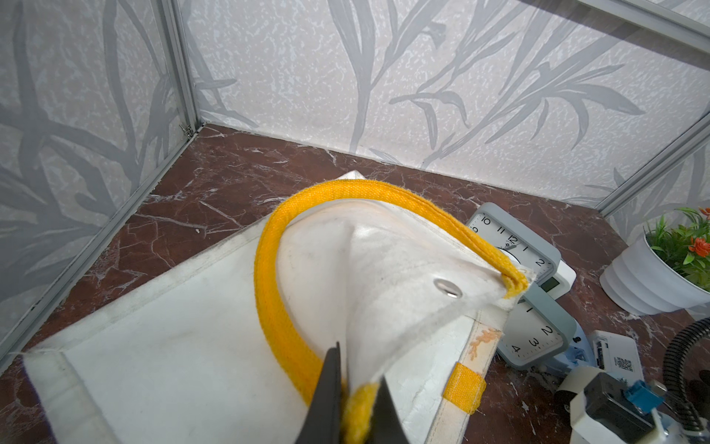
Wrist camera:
Prompt: Does the spot at [250, 182] appear deeper in the image than the spot at [115, 260]? Answer in JSON.
Response: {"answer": true}

Prompt: Does the spot at [502, 113] appear deeper in the image than the spot at [533, 412]? Answer in JSON.
Response: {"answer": true}

Prompt: Does the spot at [480, 200] appear deeper in the image than the spot at [99, 162]? Answer in JSON.
Response: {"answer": true}

Prompt: How far away does the spot at [111, 245] sit from the point where this was shot? Measure in inches. No need to be exact. Answer in JSON.
Response: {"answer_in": 13}

